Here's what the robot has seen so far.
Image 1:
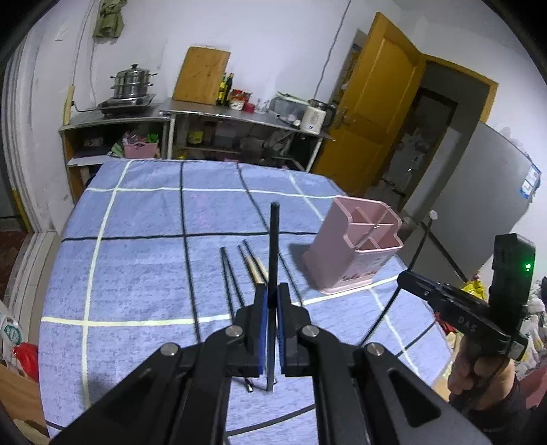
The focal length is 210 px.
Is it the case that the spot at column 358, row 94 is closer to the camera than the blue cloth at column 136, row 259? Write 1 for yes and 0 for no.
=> 0
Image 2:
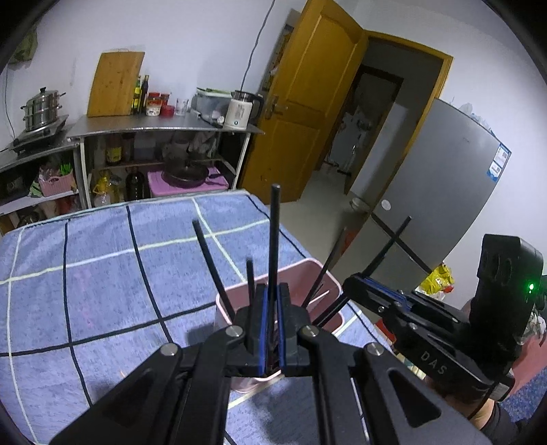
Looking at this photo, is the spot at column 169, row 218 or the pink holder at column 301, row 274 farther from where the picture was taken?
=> spot at column 169, row 218
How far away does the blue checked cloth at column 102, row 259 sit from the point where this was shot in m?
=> 0.293
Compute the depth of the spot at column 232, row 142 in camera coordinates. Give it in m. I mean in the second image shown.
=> 1.499
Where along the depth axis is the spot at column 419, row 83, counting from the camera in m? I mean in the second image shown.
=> 1.644
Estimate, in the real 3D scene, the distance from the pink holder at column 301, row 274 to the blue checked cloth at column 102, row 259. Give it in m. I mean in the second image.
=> 0.350
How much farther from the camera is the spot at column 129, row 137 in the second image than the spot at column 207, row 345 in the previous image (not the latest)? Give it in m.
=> 0.952
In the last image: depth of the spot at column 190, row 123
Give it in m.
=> 1.020
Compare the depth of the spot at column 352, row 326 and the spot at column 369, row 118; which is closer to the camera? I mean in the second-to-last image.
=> spot at column 352, row 326
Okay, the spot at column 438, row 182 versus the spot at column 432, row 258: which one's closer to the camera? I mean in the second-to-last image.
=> spot at column 432, row 258
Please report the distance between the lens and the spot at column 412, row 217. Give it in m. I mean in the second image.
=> 0.892
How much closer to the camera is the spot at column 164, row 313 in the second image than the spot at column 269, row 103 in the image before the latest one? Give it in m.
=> 1.173
